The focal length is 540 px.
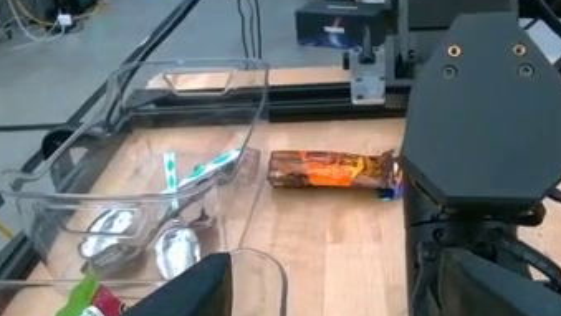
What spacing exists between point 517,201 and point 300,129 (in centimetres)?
45.1

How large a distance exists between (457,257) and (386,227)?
1.212 ft

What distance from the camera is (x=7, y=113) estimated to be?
2889 millimetres

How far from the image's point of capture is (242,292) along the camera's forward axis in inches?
16.16

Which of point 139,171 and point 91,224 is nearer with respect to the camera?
point 91,224

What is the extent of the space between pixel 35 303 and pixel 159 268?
10.0 centimetres

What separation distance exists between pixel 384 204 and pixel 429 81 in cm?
30.1

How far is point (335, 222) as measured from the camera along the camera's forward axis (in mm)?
474

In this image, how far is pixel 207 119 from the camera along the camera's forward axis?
66.4 cm

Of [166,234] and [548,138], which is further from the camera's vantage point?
[166,234]

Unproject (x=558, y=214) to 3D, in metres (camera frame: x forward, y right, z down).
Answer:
(0.453, 0.237, 0.048)

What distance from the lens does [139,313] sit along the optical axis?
7.7 centimetres

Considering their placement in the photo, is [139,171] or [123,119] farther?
[123,119]

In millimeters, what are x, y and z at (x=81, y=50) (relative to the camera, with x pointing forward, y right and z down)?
(3696, -1362, -737)

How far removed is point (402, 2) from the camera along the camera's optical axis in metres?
0.286

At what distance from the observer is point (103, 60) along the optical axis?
11.455ft

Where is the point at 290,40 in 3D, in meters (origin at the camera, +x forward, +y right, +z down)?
(3.449, 0.063, -0.748)

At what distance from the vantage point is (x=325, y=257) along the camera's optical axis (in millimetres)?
436

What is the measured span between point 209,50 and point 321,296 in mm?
3093

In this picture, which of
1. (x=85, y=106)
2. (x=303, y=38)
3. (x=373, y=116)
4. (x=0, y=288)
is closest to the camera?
(x=0, y=288)

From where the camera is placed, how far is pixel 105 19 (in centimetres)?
425.3

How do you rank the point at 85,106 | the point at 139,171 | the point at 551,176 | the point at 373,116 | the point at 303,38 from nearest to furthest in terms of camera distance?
the point at 551,176, the point at 139,171, the point at 373,116, the point at 85,106, the point at 303,38

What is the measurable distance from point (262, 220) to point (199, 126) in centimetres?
21.5
